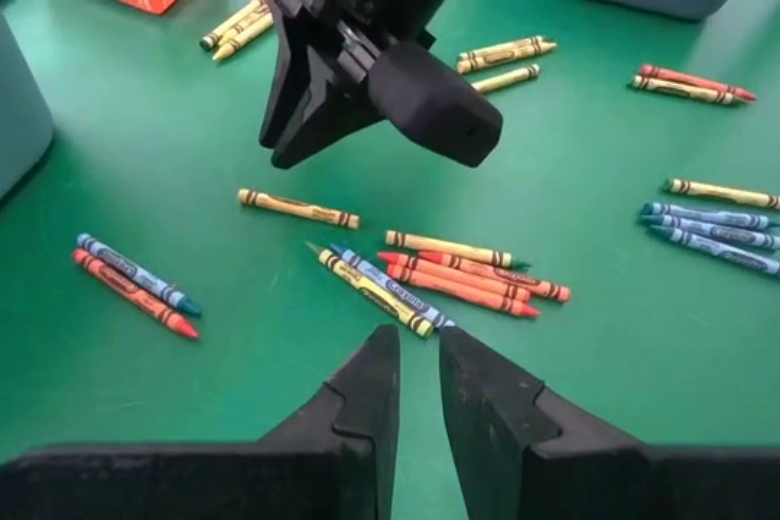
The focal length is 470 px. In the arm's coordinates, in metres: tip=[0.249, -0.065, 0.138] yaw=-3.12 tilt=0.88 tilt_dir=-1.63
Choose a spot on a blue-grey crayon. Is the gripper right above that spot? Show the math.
Blue-grey crayon: pixel (353, 259)
Where the gripper would land: (370, 446)
Gap right in the picture ≈ -0.012 m
Gap up in the picture ≈ 0.104 m
Picture right, in the arm's axes = (cos(yaw), sin(yaw)) = (cos(-3.12), sin(-3.12)) = (-1.000, -0.022)
Picture up, in the arm's axes = (-sin(yaw), cos(yaw)) = (0.022, -1.000)
Move = gap right * picture right + gap up * picture up = -0.012 * (-1.000, -0.022) + 0.104 * (0.022, -1.000) = (0.014, -0.104) m
New position = tip + move = (0.249, -0.065) + (0.014, -0.104) = (0.263, -0.169) m
Distance to move = sqrt(0.014^2 + (-0.104)^2) = 0.105 m
Lined up (within 0.02 m)? 0.105 >= 0.02, so no
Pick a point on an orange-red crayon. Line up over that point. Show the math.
Orange-red crayon: pixel (124, 288)
Where the gripper would land: (370, 446)
Gap right in the picture ≈ -0.139 m
Gap up in the picture ≈ 0.081 m
Picture right, in the arm's axes = (cos(yaw), sin(yaw)) = (cos(-3.12), sin(-3.12)) = (-1.000, -0.022)
Picture up, in the arm's axes = (-sin(yaw), cos(yaw)) = (0.022, -1.000)
Move = gap right * picture right + gap up * picture up = -0.139 * (-1.000, -0.022) + 0.081 * (0.022, -1.000) = (0.141, -0.078) m
New position = tip + move = (0.249, -0.065) + (0.141, -0.078) = (0.390, -0.143) m
Distance to move = sqrt(0.141^2 + (-0.078)^2) = 0.161 m
Lined up to begin with (within 0.02 m)? 0.161 >= 0.02, so no
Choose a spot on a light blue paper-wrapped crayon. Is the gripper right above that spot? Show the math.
Light blue paper-wrapped crayon: pixel (163, 291)
Where the gripper would land: (370, 446)
Gap right in the picture ≈ -0.117 m
Gap up in the picture ≈ 0.080 m
Picture right, in the arm's axes = (cos(yaw), sin(yaw)) = (cos(-3.12), sin(-3.12)) = (-1.000, -0.022)
Picture up, in the arm's axes = (-sin(yaw), cos(yaw)) = (0.022, -1.000)
Move = gap right * picture right + gap up * picture up = -0.117 * (-1.000, -0.022) + 0.080 * (0.022, -1.000) = (0.119, -0.077) m
New position = tip + move = (0.249, -0.065) + (0.119, -0.077) = (0.368, -0.142) m
Distance to move = sqrt(0.119^2 + (-0.077)^2) = 0.142 m
Lined up (within 0.02 m)? 0.142 >= 0.02, so no
